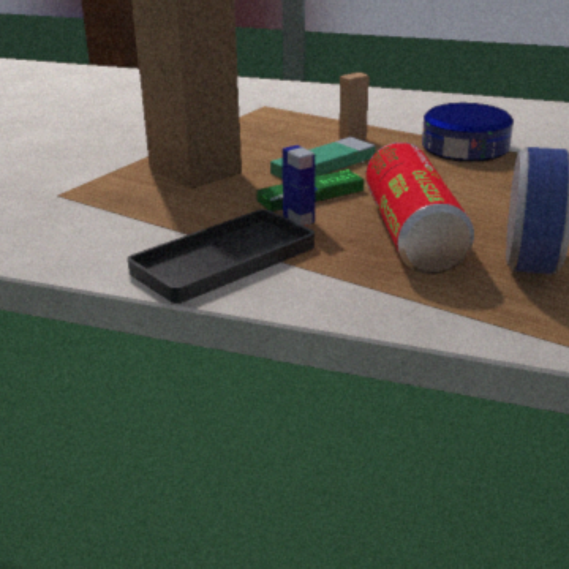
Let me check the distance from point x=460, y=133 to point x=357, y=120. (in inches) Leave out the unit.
4.4
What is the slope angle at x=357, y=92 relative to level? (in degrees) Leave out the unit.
90
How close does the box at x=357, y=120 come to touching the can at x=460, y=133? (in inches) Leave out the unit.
2.2
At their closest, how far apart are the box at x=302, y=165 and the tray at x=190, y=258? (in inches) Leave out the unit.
0.5
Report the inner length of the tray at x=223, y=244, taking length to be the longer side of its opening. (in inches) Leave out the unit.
4.8
